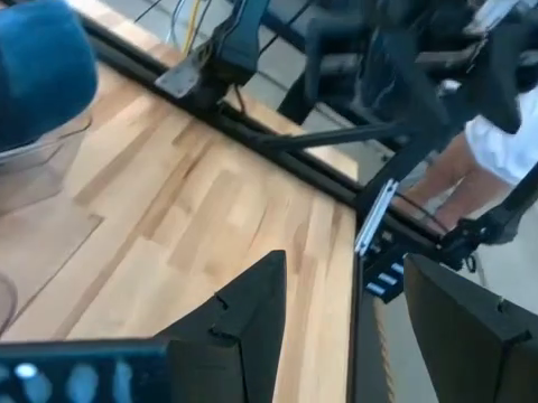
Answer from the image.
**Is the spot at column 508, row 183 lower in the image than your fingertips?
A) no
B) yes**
A

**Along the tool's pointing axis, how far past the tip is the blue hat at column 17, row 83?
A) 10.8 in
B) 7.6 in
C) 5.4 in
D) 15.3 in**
A

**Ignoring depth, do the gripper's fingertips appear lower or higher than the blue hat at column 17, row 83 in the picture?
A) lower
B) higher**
A

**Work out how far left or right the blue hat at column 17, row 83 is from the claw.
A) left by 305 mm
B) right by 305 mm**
A

